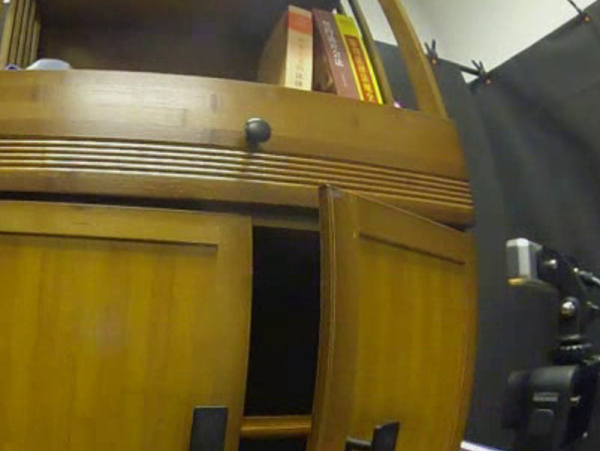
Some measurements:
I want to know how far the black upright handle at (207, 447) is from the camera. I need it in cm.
36.3
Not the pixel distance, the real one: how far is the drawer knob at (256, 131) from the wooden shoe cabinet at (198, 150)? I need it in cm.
6.2
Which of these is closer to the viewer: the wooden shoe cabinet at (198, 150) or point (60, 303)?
point (60, 303)
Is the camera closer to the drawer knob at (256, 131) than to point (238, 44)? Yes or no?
yes
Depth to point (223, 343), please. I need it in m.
0.419
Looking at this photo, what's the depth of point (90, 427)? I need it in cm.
35.0
